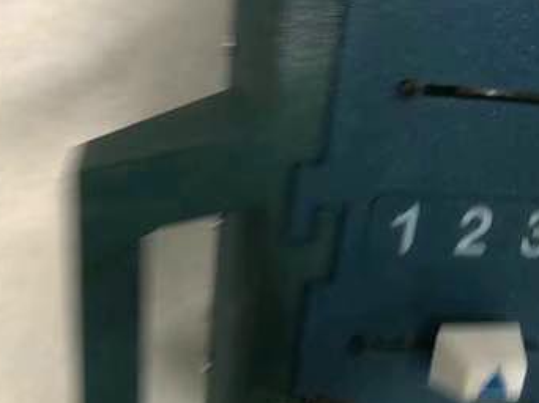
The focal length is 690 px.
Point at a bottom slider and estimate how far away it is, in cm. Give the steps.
Position in the image: (478, 361)
Endpoints: (431, 364), (527, 364)
Span in pixels = 527 - 431 = 96 px
Actual span ≈ 1.9 cm
Depth = focal length · actual span / span in pixels = 690 · 1.9 / 96 = 13.7 cm
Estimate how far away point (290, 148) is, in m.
0.128
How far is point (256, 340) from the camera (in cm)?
14.7
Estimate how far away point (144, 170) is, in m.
0.126
